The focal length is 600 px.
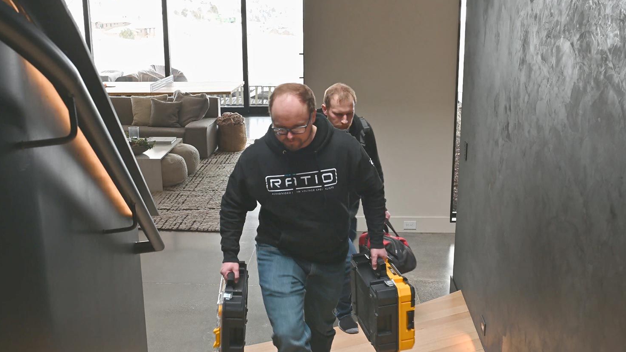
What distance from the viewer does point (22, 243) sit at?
64.3 inches

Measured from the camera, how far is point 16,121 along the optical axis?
159 centimetres

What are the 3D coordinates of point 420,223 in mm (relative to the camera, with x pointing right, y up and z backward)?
(1076, -475, -6048)

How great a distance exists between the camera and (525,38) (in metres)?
2.63

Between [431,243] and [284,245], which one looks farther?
[431,243]

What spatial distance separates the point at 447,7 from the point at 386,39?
0.61 meters

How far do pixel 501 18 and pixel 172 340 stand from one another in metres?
2.75

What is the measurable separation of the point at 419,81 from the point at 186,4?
876cm

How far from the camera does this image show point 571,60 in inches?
81.4

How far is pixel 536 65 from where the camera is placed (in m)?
2.45

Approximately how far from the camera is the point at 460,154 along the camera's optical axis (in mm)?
4084

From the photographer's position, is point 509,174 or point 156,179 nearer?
point 509,174

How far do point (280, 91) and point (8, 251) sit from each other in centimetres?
114

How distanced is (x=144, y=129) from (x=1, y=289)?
7.90 metres

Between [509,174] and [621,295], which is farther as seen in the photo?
[509,174]

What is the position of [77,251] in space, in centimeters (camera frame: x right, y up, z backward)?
(-76, -25, -196)

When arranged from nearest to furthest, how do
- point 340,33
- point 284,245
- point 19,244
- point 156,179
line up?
point 19,244 → point 284,245 → point 340,33 → point 156,179

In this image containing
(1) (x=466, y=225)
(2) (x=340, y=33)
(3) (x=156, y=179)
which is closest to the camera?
(1) (x=466, y=225)

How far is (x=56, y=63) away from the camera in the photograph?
1.43 metres

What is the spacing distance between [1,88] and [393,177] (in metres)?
4.67

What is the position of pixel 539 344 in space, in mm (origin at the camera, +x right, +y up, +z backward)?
(889, -661, -2363)

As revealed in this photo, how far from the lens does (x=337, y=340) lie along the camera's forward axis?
11.3 ft

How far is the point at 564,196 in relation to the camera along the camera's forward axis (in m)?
2.11
